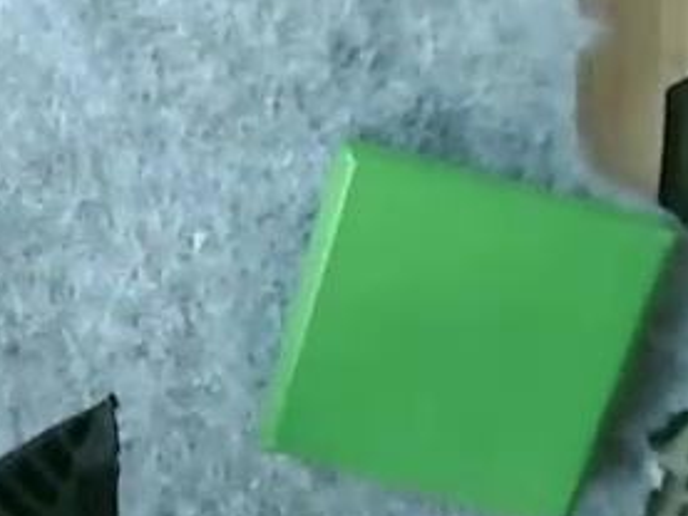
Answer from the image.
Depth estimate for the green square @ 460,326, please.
12.2 cm
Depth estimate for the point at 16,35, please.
12.0 cm
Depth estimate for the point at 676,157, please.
12.7 cm
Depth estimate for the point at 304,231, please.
12.7 cm
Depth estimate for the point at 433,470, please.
12.6 cm
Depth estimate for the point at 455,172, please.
11.8 cm
